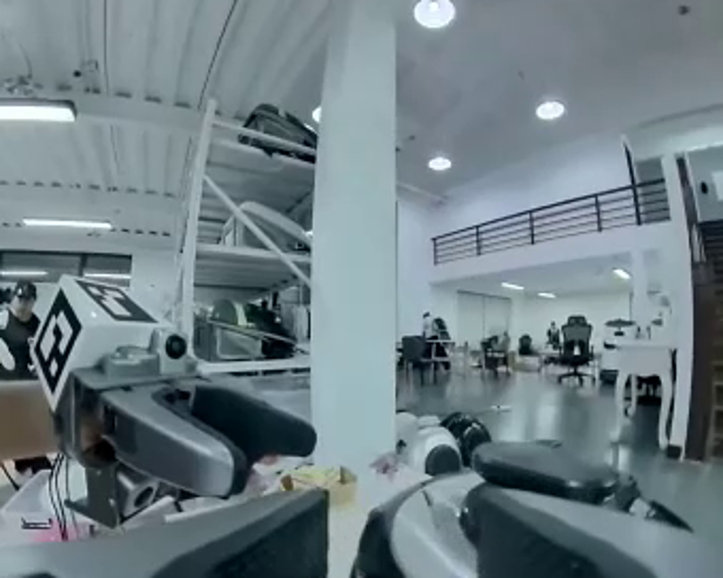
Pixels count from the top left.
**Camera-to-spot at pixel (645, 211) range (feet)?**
15.1 feet

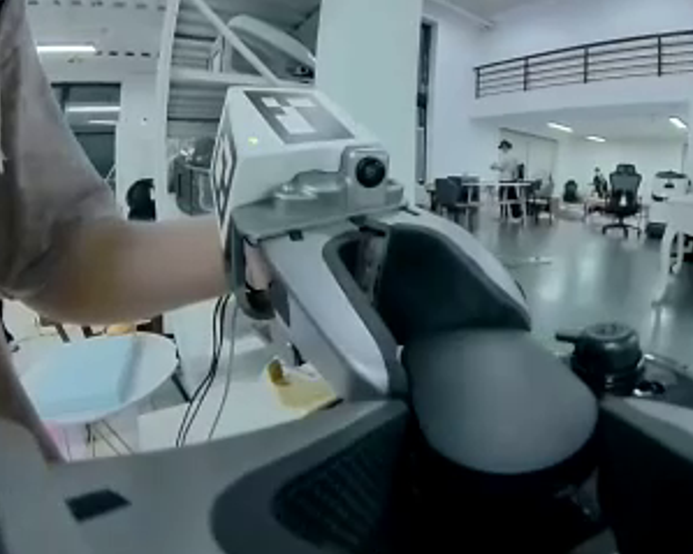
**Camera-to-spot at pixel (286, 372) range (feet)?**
2.3 feet

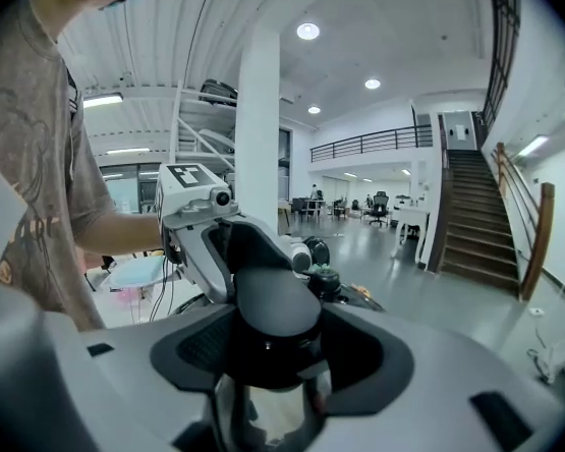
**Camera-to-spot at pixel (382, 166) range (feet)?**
17.5 feet

